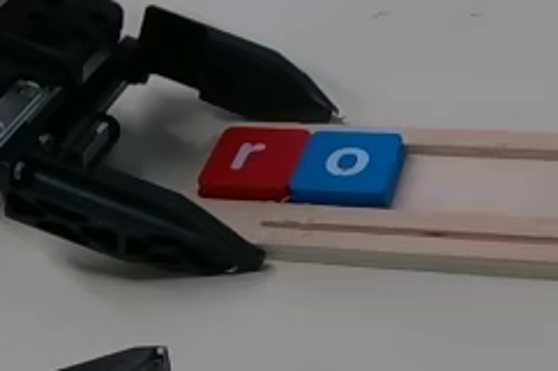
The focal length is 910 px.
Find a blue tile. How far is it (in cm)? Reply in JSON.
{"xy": [347, 164], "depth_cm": 28.2}
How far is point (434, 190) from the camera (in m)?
0.278
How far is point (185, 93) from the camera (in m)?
0.340
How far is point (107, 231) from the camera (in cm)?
26.3
